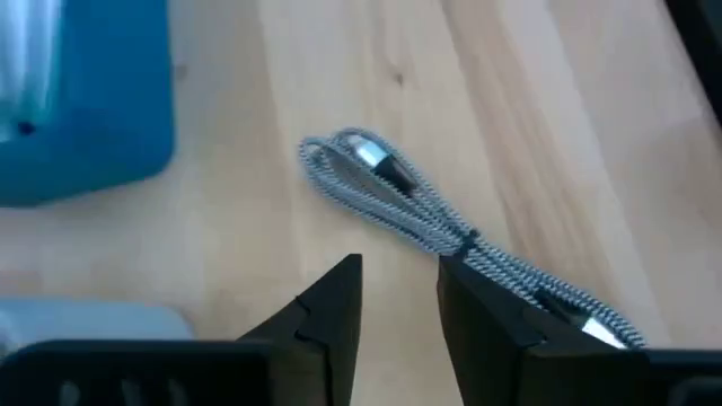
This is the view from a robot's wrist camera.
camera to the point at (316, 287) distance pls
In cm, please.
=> 8.1 cm
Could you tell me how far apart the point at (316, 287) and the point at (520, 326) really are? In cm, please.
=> 4.2 cm
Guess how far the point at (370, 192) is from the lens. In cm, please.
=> 15.9 cm
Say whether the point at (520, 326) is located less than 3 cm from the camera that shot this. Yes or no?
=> no
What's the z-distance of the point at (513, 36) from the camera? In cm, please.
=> 16.9 cm
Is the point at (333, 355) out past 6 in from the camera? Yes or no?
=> no
